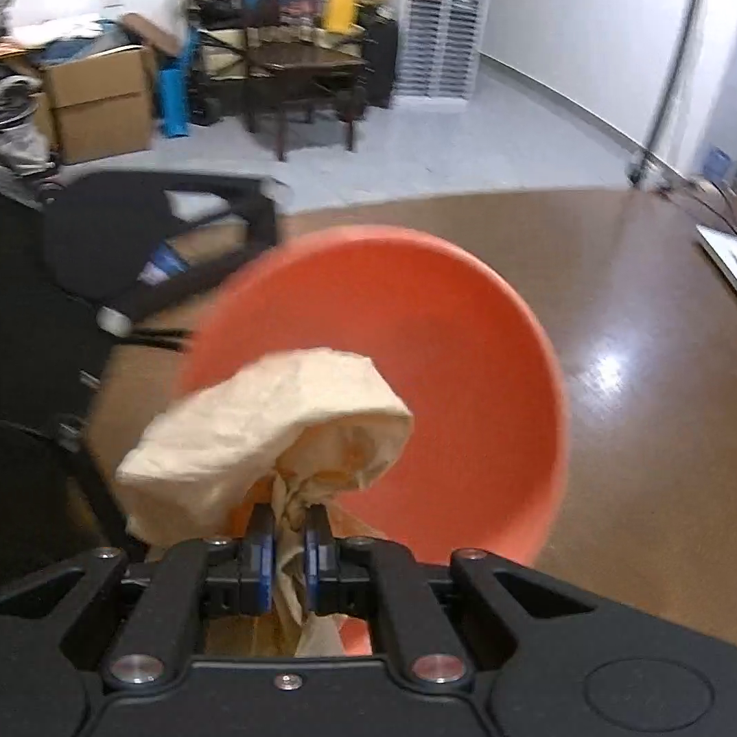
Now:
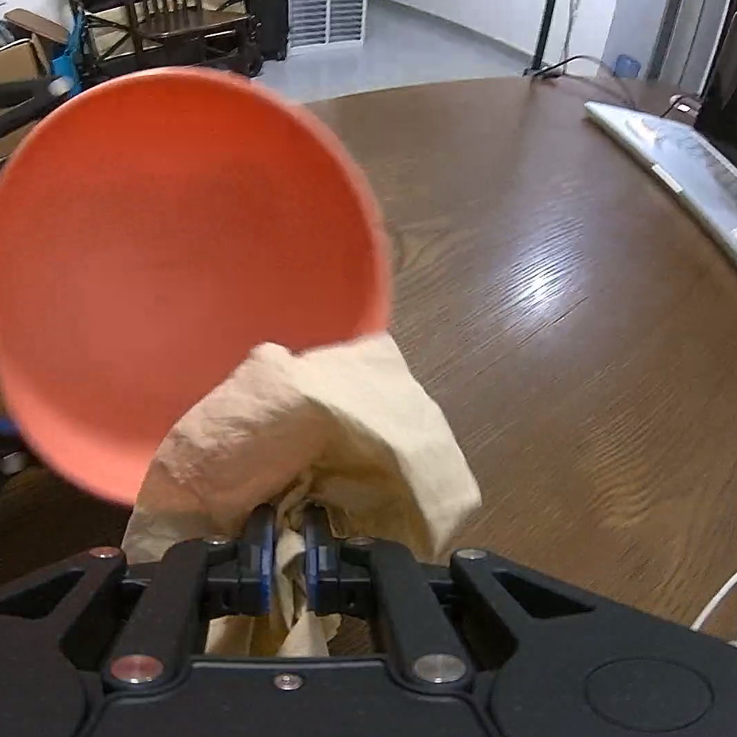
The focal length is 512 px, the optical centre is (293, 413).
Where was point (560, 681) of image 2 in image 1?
on the gripper
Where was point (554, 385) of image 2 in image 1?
[637, 549]
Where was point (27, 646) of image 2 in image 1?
on the gripper
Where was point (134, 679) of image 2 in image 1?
on the gripper
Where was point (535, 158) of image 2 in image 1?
[647, 287]
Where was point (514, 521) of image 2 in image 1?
hidden
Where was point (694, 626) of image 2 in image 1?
out of view
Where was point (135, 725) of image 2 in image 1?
on the gripper
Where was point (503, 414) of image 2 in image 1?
[589, 575]
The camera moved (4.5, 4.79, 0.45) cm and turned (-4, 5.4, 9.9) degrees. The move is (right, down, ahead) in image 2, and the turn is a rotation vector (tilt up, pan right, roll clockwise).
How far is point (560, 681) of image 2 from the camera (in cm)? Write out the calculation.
Same point in image 1: it moves with the camera, so can't triangulate
Estimated depth: about 4.9 cm
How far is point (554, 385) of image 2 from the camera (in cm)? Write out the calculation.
Same point in image 1: (637, 549)
Lens distortion: too large to triangulate
Estimated depth: about 28.6 cm
